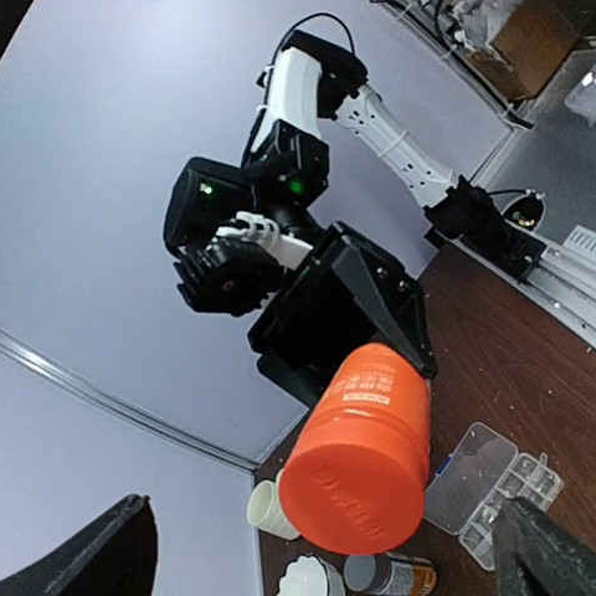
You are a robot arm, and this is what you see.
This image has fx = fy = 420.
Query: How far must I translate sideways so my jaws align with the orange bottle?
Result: 0.4 in to the right
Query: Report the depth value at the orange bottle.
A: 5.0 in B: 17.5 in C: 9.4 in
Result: A: 5.0 in
